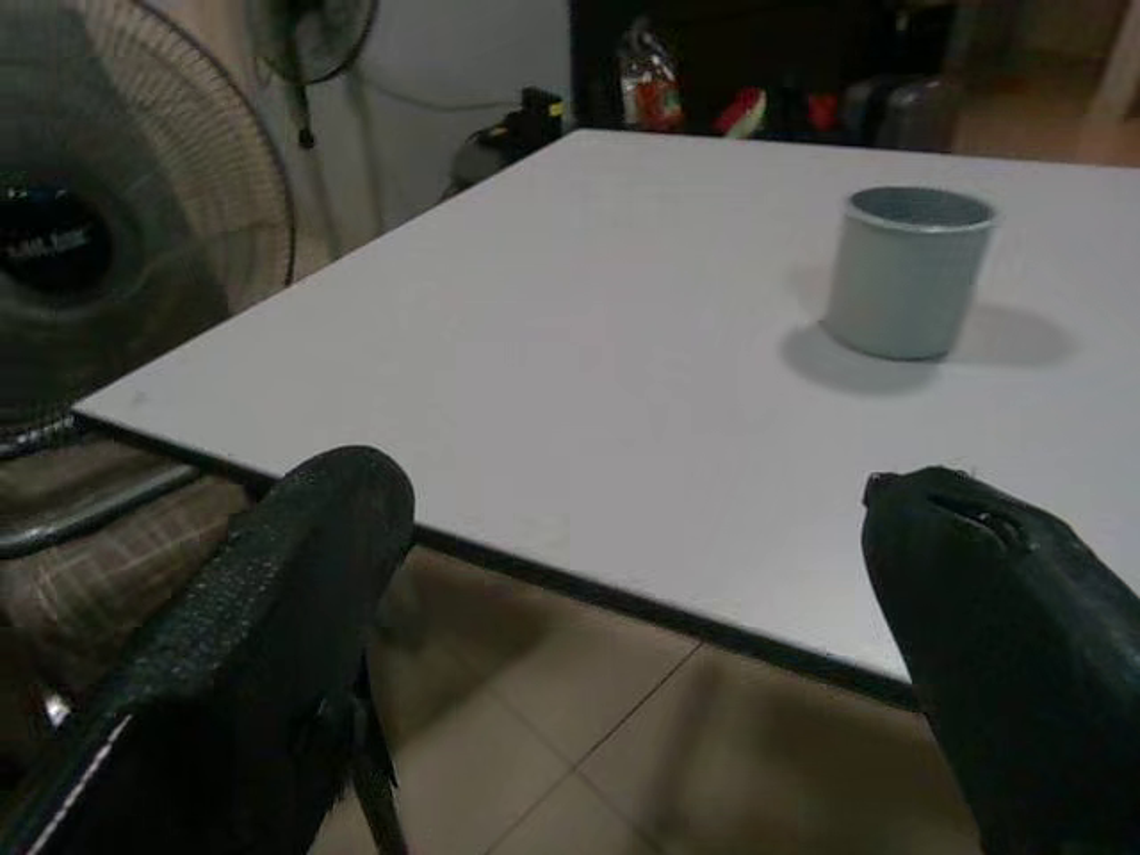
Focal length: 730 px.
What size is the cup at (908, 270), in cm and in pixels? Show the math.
Real size: about 10.1 cm
Opposite edges: (891, 358), (926, 187)
Apparent size = sqrt((926 - 891)^2 + (358 - 187)^2) = 175 px
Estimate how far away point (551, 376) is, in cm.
41.2
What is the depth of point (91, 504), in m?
0.723
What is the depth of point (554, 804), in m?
0.861
